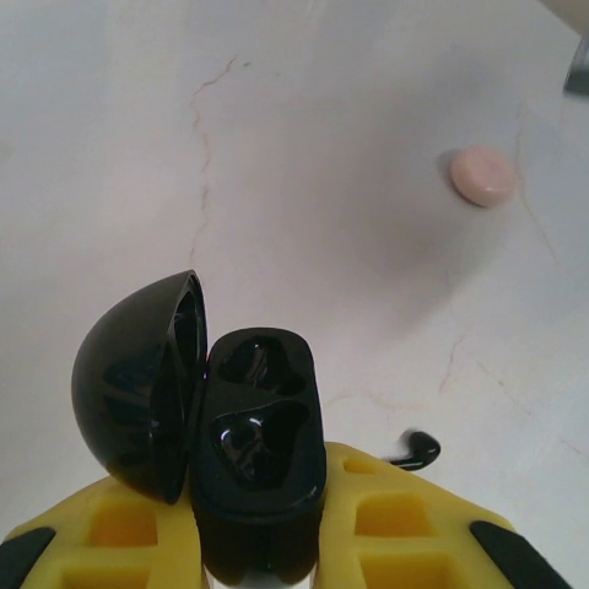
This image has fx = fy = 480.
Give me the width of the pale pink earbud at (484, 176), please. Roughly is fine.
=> 0.05 m
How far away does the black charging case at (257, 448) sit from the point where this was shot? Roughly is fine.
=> 0.08 m
